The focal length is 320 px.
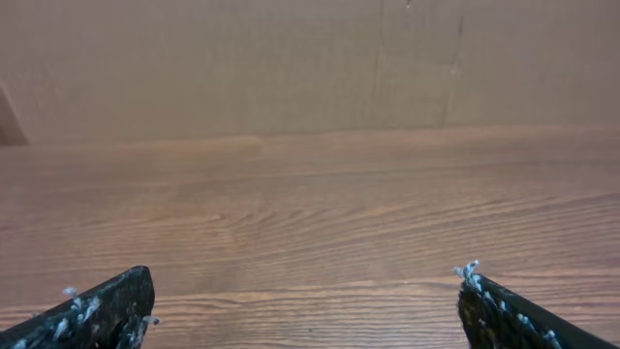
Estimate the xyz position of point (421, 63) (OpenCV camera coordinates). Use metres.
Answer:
(0.202, -0.202, 0.570)

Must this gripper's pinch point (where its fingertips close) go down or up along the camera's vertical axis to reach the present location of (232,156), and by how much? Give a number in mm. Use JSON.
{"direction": "up", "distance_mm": 65}

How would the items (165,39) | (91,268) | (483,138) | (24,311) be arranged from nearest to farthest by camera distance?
(24,311) < (91,268) < (165,39) < (483,138)

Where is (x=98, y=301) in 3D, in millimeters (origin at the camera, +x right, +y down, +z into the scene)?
(-48, 29, 71)

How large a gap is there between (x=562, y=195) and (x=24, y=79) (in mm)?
857

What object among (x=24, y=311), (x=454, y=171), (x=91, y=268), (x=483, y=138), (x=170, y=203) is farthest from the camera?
(x=483, y=138)

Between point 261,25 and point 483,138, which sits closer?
point 261,25

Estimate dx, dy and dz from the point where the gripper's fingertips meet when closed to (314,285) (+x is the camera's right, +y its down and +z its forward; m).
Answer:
(0.004, 0.071, 0.203)

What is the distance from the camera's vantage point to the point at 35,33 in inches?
19.84

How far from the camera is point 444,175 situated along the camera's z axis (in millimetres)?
466

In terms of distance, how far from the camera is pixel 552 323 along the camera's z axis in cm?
6.4

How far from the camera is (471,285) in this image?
9.0 centimetres

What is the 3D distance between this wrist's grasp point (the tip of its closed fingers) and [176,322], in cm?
22.6

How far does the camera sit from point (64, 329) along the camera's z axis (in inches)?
2.44

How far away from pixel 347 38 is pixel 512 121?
0.384 metres

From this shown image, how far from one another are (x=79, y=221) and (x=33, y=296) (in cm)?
11.5

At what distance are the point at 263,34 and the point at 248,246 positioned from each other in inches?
14.35

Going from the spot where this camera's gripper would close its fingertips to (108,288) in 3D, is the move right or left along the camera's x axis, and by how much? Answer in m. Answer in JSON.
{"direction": "left", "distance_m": 0.048}

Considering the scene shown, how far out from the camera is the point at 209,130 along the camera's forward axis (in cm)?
60.3

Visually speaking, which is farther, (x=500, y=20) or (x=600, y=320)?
(x=500, y=20)

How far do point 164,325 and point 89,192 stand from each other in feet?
0.934

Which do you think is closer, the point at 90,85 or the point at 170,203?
the point at 170,203

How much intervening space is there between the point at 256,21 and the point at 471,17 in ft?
1.210

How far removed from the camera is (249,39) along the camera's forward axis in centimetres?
53.0

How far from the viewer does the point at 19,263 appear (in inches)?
13.03

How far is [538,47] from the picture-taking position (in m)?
0.569

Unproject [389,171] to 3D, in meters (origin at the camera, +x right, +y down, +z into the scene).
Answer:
(0.120, -0.006, 0.481)
